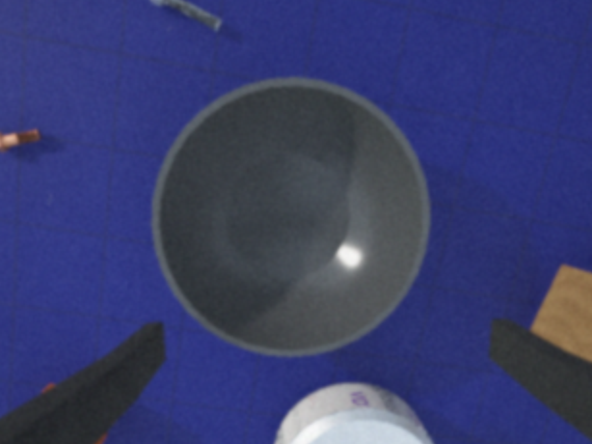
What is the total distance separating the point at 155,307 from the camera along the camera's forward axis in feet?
0.738

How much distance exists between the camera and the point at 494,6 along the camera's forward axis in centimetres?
22.3

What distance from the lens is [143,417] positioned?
0.757 feet

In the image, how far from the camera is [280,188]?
22.0 centimetres

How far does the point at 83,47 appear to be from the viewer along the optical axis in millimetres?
211

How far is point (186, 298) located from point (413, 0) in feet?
0.564

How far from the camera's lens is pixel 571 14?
226 millimetres

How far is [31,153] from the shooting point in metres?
0.213

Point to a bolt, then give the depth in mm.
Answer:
(184, 6), 206 mm

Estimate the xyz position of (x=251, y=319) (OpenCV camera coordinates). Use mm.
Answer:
(-22, 48, 206)

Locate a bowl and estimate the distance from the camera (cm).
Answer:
[290, 217], 22.2 cm

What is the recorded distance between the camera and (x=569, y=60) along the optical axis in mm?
228

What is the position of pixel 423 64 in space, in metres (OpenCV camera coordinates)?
(0.060, -0.073, 0.223)

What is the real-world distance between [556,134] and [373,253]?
111 millimetres
